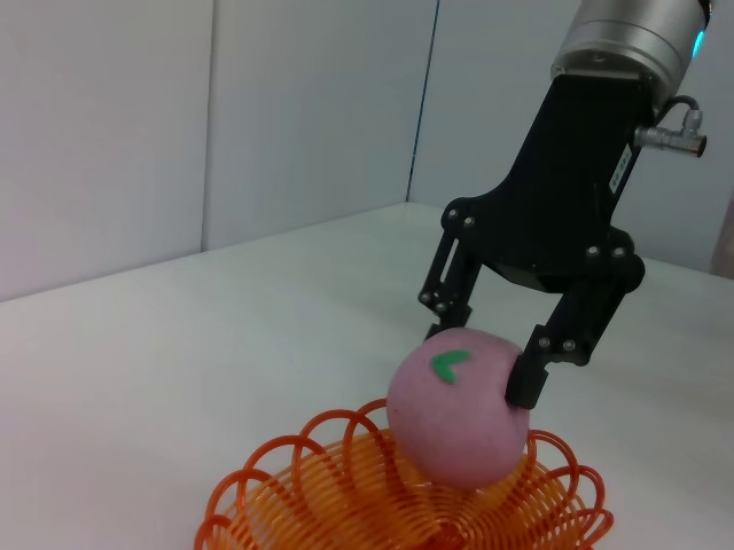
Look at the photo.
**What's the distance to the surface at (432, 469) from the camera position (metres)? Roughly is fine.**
0.27m

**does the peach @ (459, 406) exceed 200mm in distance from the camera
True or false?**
true

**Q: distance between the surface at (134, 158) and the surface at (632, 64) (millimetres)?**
377mm

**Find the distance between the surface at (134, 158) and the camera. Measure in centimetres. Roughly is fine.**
53cm

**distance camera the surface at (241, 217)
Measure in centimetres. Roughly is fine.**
65cm

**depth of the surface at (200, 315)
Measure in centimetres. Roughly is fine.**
49cm

